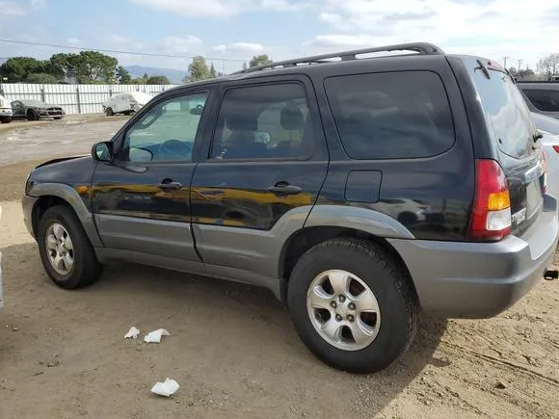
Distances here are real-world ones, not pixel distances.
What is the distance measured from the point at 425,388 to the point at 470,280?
755 mm

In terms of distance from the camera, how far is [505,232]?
2.76m

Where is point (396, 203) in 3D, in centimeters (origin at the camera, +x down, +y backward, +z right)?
(-3, -286, 64)

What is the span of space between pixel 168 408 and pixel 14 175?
405 inches

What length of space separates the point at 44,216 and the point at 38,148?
13754 millimetres

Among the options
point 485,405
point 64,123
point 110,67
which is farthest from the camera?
point 110,67

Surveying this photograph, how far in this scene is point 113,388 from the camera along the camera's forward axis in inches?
125

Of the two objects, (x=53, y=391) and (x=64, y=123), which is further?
(x=64, y=123)

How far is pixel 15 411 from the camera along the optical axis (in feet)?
9.73

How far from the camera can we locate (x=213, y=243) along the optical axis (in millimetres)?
3718

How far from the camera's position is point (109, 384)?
3.21 metres

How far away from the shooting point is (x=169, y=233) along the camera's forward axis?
13.0 feet

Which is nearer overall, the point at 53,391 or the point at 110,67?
the point at 53,391

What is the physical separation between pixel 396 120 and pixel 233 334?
1.93 meters

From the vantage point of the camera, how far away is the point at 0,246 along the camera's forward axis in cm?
633

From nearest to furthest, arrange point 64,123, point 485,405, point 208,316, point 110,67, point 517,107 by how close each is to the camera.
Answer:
point 485,405 < point 517,107 < point 208,316 < point 64,123 < point 110,67

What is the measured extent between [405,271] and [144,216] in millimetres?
2109

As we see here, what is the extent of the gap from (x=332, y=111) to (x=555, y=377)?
6.86 ft

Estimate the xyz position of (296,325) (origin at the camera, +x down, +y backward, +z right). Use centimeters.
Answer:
(74, -335, 11)

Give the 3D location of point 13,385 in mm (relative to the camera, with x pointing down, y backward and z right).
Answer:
(1079, -3239, -1629)

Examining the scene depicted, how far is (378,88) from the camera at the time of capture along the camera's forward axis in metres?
3.04

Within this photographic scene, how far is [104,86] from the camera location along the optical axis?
1850 inches

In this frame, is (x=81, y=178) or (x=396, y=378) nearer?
(x=396, y=378)
